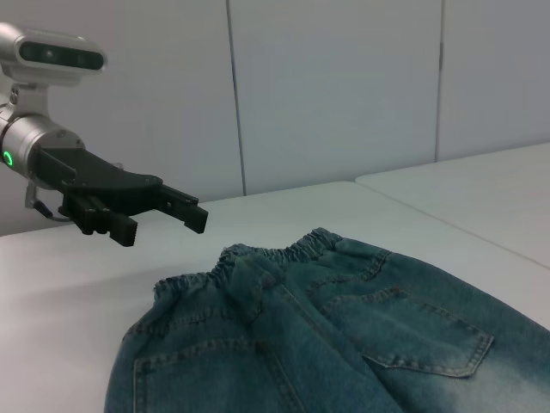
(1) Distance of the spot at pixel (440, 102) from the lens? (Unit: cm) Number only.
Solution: 93.0
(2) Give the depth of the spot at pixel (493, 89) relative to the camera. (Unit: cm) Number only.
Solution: 95.9
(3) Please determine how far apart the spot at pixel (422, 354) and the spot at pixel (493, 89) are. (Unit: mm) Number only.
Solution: 707
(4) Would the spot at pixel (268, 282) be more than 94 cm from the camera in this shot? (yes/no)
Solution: No
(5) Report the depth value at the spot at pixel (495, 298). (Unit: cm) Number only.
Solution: 46.1
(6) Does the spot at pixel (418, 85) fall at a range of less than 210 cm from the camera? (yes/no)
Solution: Yes
